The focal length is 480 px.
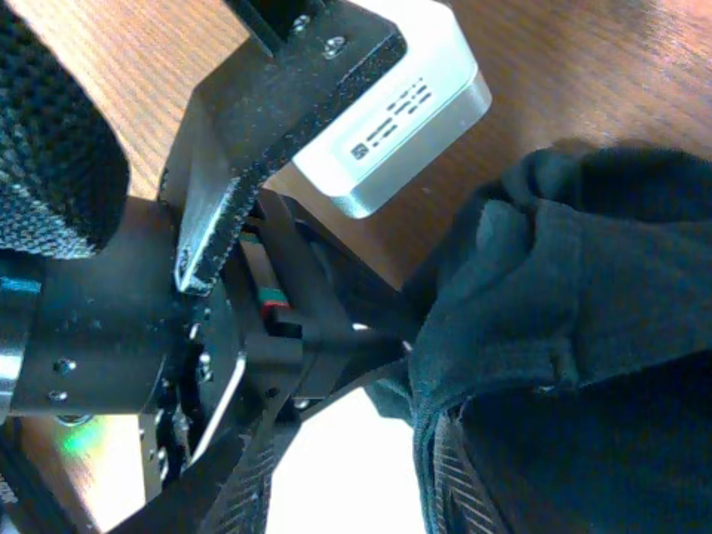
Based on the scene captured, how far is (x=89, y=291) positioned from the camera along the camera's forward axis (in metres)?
0.101

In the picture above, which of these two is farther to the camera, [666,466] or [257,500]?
[666,466]

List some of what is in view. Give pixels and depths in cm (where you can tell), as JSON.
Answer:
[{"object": "white box", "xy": [393, 110], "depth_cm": 9.6}, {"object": "dark cloth", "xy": [625, 341]}]

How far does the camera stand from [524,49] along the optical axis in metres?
0.172

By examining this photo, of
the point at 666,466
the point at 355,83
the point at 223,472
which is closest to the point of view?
the point at 223,472

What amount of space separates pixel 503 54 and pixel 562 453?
0.140 m

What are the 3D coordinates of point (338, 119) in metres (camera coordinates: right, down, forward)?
(-0.003, -0.028, 0.093)

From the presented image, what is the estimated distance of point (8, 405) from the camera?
9.9cm

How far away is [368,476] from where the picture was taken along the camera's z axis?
0.214 metres

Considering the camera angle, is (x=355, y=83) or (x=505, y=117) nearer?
(x=355, y=83)

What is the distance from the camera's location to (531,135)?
0.173m

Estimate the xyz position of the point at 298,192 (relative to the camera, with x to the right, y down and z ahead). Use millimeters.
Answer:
(-26, -33, 216)

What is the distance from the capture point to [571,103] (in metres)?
0.167

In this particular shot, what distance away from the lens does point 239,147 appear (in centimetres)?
9.5

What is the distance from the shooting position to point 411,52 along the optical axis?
0.299 feet

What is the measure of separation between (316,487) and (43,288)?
0.558ft

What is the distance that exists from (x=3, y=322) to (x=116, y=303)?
0.020m

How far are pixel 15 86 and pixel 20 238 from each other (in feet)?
0.175
